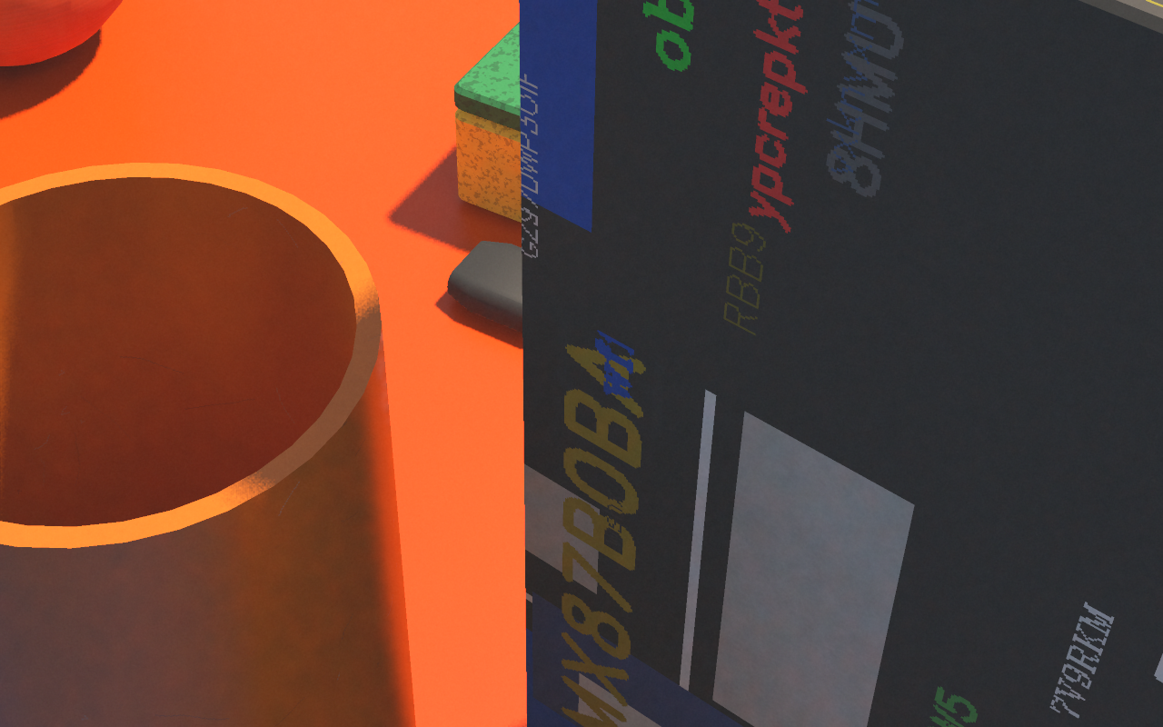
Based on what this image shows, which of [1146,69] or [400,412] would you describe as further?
[400,412]

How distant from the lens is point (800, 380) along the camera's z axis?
0.668 feet

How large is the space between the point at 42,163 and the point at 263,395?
18.1cm

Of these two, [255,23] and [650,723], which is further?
[255,23]

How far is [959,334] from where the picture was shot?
18.4cm

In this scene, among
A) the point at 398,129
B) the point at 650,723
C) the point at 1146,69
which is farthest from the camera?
the point at 398,129

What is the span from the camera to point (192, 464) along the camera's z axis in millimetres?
281

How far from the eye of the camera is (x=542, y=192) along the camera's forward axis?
214mm

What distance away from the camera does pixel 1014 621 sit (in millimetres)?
204

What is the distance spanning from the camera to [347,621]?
0.762ft

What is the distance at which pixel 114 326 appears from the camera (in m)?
0.259

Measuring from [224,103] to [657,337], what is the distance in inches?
9.84

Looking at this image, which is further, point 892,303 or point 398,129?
point 398,129

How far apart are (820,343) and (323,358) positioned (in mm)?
81

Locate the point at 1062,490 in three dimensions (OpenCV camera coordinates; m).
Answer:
(0.049, 0.013, 0.187)

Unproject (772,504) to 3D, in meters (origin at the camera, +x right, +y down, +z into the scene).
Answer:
(0.023, 0.017, 0.220)

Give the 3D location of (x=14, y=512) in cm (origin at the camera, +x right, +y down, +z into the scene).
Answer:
(-8.2, 2.1, 26.9)

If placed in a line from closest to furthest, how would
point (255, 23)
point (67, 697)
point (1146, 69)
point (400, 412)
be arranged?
point (1146, 69) → point (67, 697) → point (400, 412) → point (255, 23)

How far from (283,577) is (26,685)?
1.30 inches

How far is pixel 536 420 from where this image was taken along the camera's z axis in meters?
0.242

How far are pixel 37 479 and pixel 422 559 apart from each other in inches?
3.57

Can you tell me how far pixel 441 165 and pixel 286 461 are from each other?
224mm

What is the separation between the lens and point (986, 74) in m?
0.164
